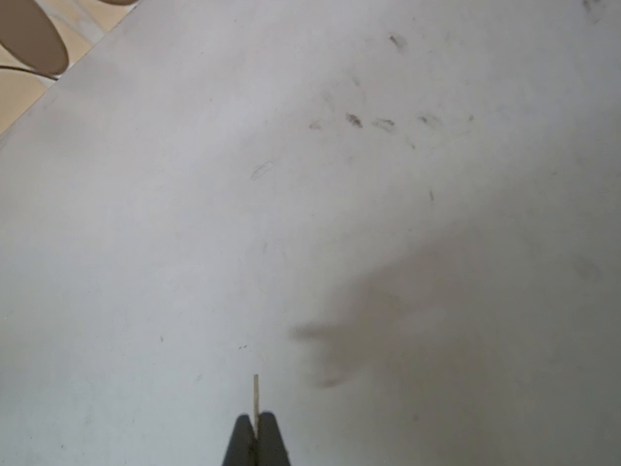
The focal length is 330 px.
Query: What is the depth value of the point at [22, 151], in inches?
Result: 12.7 in from the camera.
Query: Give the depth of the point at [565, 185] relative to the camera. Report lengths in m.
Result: Estimated at 0.121 m.
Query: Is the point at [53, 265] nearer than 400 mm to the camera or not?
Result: Yes
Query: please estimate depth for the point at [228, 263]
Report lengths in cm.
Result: Roughly 16.6 cm from the viewpoint.
